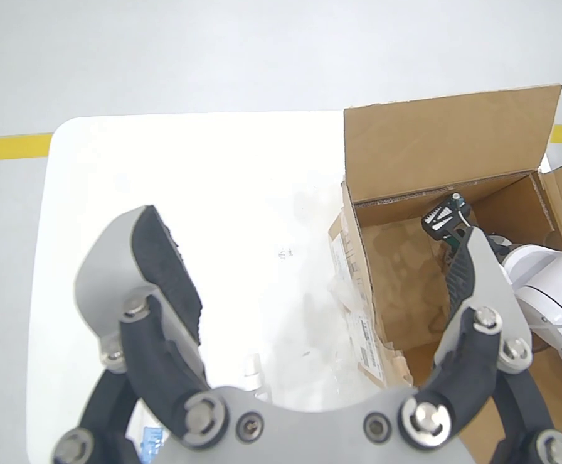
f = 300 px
(1) Tell me the depth offset from the spot at pixel (250,186) to the spot at pixel (525,83).
Solution: 77.2 centimetres
(2) Guess how far the spot at pixel (312,367) is from the lens.
Solution: 49.8 centimetres
(3) distance camera the spot at pixel (265,380)
Solution: 49.6 centimetres
(4) Depth to the spot at pixel (177,221), please.
Solution: 54.0 centimetres
(5) Tell me the distance between the camera and the spot at pixel (524,48).
Solution: 136.7 centimetres
(6) Distance of the spot at pixel (365,58) from the lens?
Solution: 135.1 centimetres
(7) What distance is there between the spot at pixel (524,48) and the spot at pixel (312,367)?
Solution: 194.7 centimetres
(8) Say how far the spot at pixel (177,221) is from the spot at pixel (250,186).
Solution: 14.1 centimetres
